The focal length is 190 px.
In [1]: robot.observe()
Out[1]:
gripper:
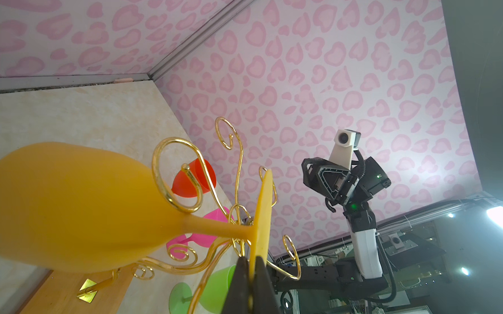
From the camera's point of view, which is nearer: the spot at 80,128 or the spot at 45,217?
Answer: the spot at 45,217
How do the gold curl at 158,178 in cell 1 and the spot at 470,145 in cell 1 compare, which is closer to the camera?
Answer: the gold curl at 158,178 in cell 1
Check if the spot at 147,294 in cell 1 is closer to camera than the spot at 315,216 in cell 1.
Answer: yes
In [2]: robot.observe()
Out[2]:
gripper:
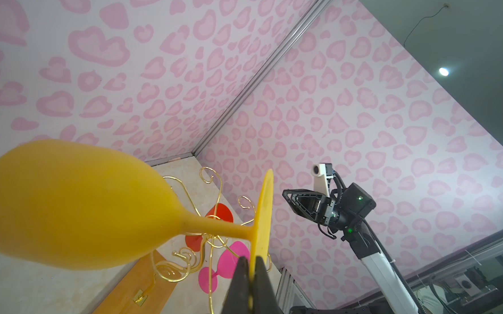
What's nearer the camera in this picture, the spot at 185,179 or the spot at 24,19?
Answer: the spot at 24,19
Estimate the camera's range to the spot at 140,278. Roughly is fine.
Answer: about 19 in
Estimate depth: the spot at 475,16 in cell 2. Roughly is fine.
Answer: about 66 in
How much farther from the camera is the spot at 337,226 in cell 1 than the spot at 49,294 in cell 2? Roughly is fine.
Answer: 22 in
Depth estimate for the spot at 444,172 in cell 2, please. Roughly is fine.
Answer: about 28 in
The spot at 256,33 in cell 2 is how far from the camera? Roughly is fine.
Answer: about 25 in
